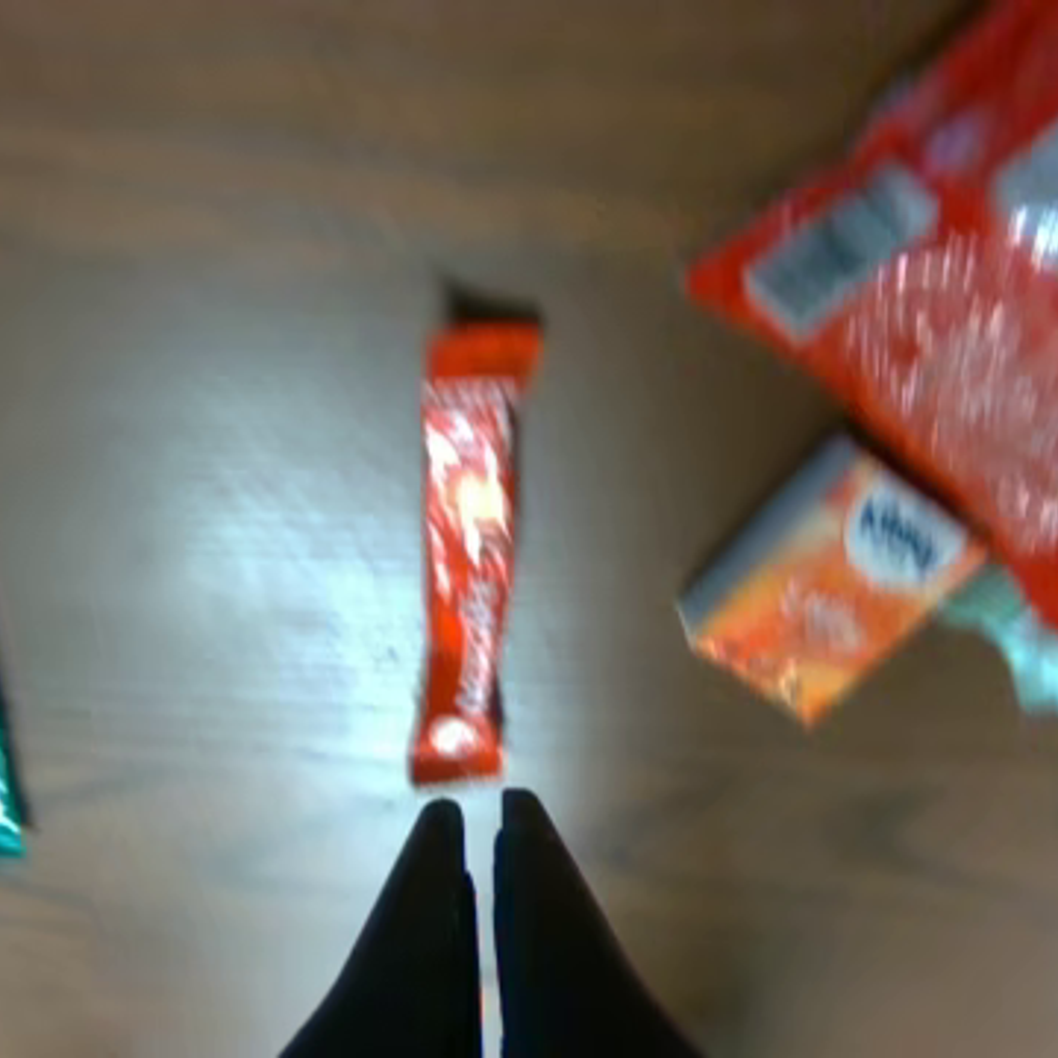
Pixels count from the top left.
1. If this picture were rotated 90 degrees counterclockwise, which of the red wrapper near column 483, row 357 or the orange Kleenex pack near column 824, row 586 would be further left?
the red wrapper
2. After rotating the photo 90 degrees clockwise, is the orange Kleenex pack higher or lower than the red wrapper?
lower
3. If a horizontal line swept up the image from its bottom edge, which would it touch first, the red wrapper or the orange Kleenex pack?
the orange Kleenex pack
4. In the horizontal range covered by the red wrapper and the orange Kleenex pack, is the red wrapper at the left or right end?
left
